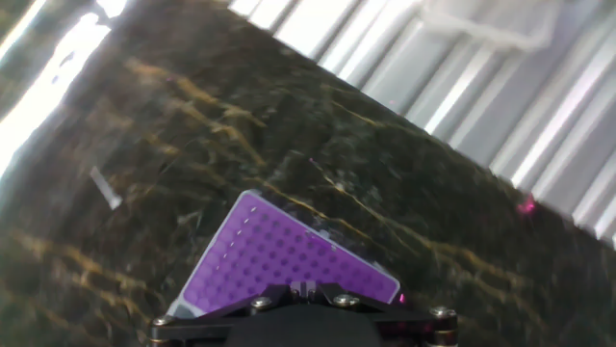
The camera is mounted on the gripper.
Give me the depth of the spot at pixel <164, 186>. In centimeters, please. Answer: 32.5
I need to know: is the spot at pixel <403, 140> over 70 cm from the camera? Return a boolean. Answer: false
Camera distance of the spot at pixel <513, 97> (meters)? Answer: 0.341
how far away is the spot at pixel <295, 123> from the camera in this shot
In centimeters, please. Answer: 33.0
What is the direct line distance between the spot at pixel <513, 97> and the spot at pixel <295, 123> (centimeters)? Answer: 17.1
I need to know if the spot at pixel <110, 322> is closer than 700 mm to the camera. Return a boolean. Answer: true
